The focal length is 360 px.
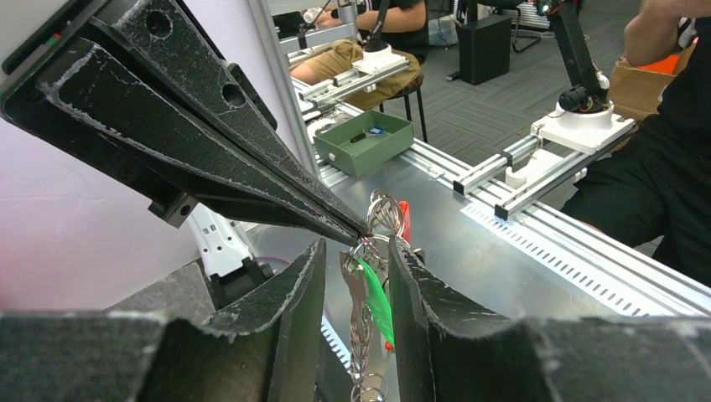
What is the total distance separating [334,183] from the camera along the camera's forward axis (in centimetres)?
88.3

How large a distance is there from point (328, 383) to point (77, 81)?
1.627 ft

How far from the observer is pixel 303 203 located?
150 millimetres

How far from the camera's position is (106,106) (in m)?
0.112

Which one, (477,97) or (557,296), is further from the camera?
(477,97)

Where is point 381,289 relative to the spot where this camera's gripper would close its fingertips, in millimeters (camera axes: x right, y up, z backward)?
(11, -21, -15)

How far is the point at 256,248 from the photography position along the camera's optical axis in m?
0.764

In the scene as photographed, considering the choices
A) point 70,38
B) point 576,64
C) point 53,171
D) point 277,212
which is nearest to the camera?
point 70,38

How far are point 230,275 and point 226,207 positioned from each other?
35.5cm

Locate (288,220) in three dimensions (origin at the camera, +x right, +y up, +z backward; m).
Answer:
(-0.035, -0.009, -0.174)

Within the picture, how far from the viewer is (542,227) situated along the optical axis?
2.165ft

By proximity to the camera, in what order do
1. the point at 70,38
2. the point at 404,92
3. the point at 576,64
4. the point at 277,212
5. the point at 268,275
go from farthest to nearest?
the point at 404,92
the point at 576,64
the point at 268,275
the point at 277,212
the point at 70,38

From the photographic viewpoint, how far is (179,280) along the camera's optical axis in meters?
0.732

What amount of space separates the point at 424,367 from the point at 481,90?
320.0 cm

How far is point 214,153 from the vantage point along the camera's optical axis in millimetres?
134

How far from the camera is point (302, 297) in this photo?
3.43 inches

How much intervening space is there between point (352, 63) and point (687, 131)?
1.128m

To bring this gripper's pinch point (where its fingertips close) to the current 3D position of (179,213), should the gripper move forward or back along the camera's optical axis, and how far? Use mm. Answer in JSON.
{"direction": "forward", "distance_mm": 32}

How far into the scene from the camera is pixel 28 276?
0.657 meters

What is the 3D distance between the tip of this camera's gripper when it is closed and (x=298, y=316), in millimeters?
73

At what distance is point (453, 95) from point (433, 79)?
0.445 metres

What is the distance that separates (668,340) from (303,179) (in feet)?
0.428

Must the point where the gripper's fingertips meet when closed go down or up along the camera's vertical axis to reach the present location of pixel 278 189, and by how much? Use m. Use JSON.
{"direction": "up", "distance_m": 0.024}

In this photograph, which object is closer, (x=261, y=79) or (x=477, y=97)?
(x=261, y=79)

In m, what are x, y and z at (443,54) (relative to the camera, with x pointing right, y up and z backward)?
(0.855, 1.540, -3.771)

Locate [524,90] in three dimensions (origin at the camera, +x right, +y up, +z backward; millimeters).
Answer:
(1273, 875, -2811)

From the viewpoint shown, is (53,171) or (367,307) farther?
(53,171)
